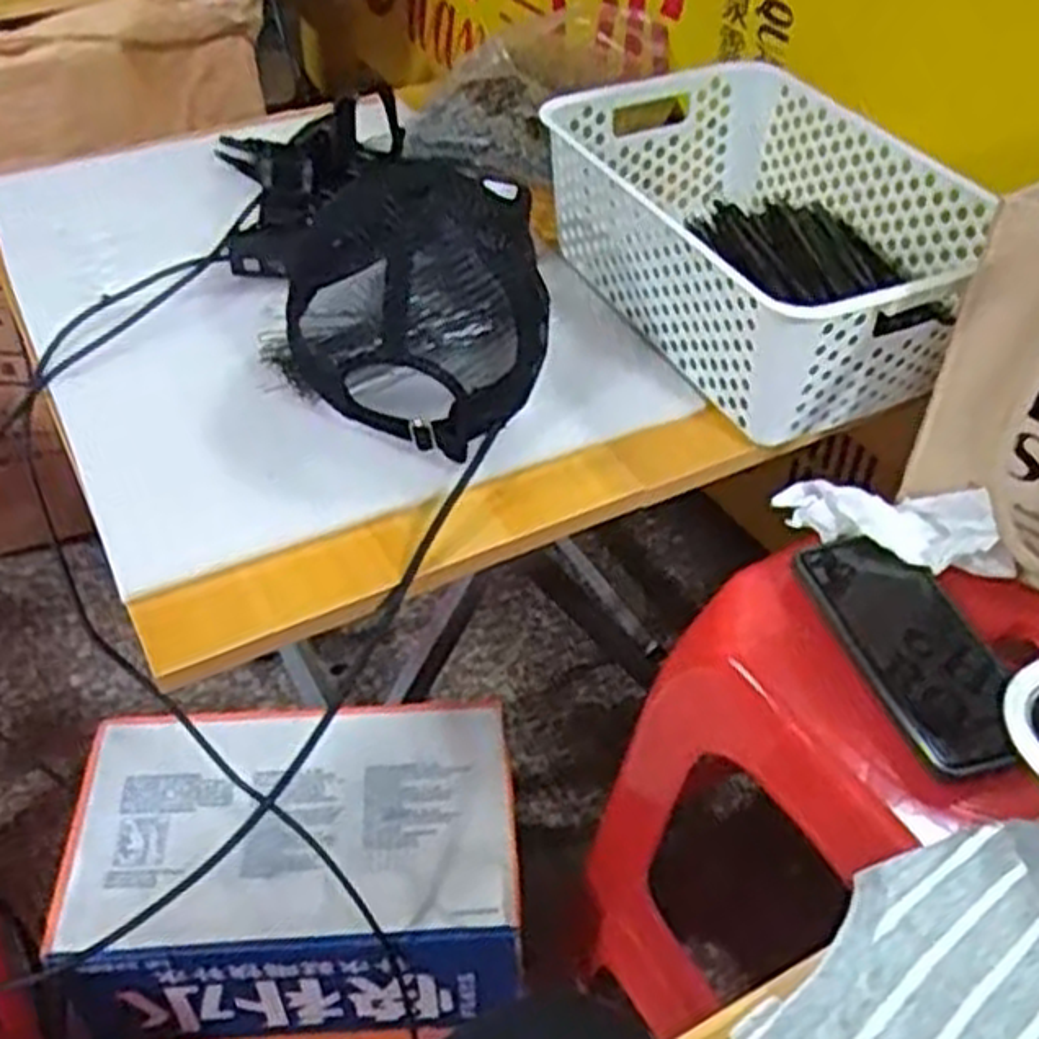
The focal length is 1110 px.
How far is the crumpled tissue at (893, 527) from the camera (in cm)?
66.8
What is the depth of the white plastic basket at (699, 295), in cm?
76.7
